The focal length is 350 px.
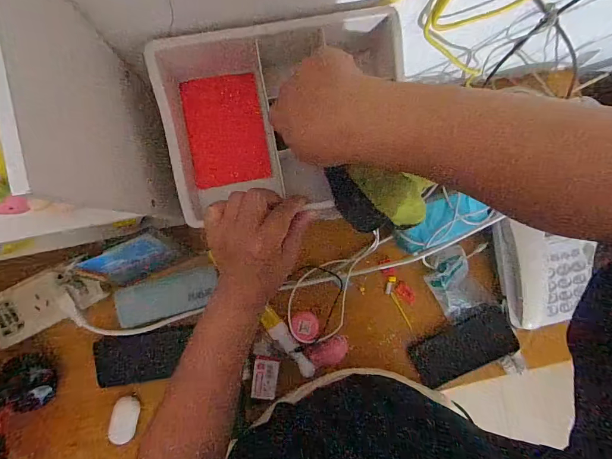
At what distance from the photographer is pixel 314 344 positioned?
1.841 ft

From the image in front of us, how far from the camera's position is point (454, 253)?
22.29 inches

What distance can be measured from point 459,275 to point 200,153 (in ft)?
1.447

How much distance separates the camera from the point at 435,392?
0.589 metres

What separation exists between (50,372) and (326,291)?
45.2cm

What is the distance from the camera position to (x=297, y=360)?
1.820 ft

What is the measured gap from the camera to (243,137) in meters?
0.371

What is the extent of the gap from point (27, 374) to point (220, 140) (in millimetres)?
477

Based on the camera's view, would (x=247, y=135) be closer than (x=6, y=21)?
No

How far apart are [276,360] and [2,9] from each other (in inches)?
19.64

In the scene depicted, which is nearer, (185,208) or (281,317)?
(185,208)

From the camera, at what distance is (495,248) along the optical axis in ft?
1.900

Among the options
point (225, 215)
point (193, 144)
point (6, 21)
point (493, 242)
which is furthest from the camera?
point (493, 242)

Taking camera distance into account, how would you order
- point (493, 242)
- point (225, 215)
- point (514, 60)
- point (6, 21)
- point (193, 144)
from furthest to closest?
point (493, 242)
point (514, 60)
point (193, 144)
point (225, 215)
point (6, 21)

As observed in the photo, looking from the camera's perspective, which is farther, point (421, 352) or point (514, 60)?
point (421, 352)

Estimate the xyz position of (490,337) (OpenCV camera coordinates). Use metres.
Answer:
(0.310, 0.181, 0.590)

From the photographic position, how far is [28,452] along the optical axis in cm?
62.2

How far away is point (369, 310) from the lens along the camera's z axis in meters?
0.601

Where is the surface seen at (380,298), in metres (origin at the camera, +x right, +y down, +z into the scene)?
(0.126, 0.117, 0.599)

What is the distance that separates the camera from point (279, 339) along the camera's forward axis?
21.90 inches

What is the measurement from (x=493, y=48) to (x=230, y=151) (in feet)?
1.253

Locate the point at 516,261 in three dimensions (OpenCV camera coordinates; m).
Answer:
(0.330, 0.050, 0.553)

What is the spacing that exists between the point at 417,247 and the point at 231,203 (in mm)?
327
